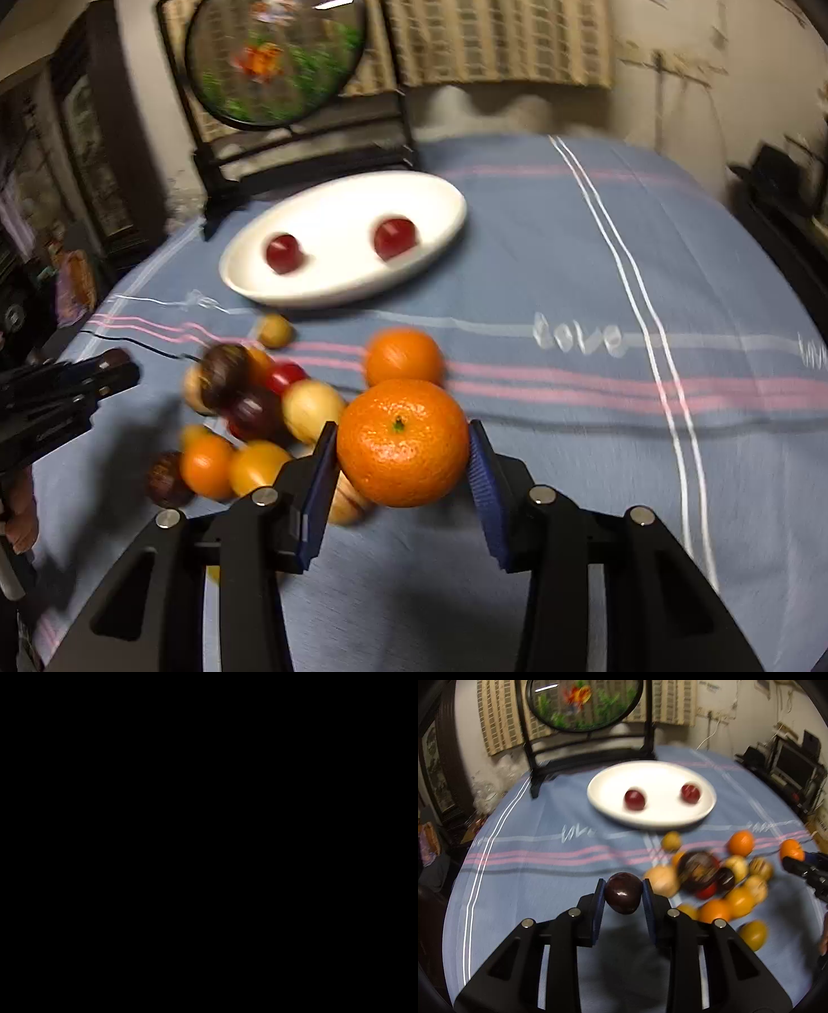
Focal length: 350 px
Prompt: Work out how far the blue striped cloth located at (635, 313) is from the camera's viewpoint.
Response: About 8in.

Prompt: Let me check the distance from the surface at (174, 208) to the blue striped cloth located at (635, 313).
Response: About 68in.

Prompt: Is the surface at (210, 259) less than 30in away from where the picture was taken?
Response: Yes.

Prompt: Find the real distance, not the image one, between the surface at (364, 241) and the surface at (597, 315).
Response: About 9in.

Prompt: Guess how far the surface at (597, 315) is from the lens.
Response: About 9in.

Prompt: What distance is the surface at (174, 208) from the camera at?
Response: About 48in.

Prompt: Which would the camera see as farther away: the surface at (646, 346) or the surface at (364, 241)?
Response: The surface at (364, 241).

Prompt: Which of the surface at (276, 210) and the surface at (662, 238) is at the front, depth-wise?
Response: The surface at (662, 238).

